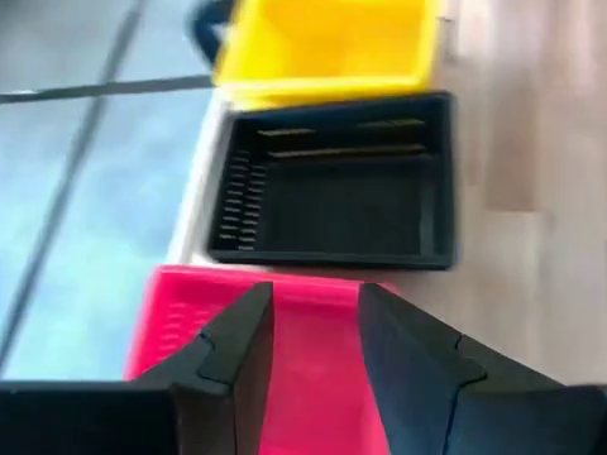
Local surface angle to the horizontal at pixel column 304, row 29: 89 degrees
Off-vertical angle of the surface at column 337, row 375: 85 degrees
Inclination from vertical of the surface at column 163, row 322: 21 degrees
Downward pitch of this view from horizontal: 63 degrees
